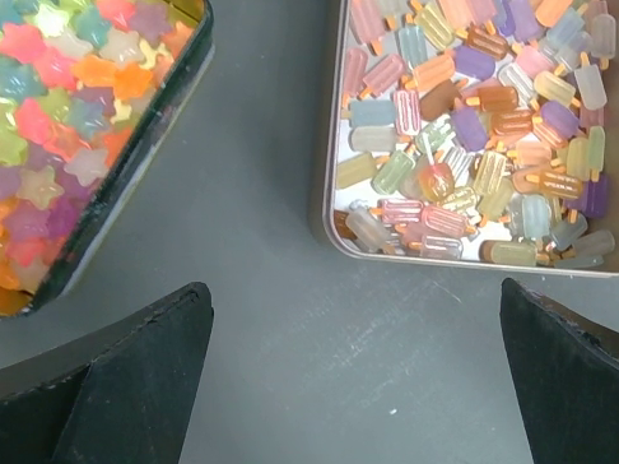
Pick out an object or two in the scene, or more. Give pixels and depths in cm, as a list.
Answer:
- candies [484, 102]: 29.4 cm

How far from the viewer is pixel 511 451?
0.317 metres

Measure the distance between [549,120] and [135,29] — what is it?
24.5cm

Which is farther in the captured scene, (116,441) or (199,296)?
(199,296)

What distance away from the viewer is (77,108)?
0.844ft

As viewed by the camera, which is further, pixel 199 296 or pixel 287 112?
pixel 287 112

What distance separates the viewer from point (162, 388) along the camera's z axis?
116 mm

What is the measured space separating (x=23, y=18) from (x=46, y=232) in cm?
10.5

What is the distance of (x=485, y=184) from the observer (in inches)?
11.75

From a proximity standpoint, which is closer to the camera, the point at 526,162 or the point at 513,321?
the point at 513,321

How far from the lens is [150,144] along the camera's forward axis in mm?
256

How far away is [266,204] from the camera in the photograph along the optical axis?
0.940 feet

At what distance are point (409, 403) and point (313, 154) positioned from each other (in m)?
0.163

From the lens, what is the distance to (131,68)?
0.860ft

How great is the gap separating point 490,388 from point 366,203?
0.146 meters

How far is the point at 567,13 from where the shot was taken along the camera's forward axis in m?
0.296

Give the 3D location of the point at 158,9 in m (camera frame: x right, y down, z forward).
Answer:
(-0.078, -0.116, 0.264)

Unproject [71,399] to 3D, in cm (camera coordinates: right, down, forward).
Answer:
(-3.7, 2.6, 8.1)
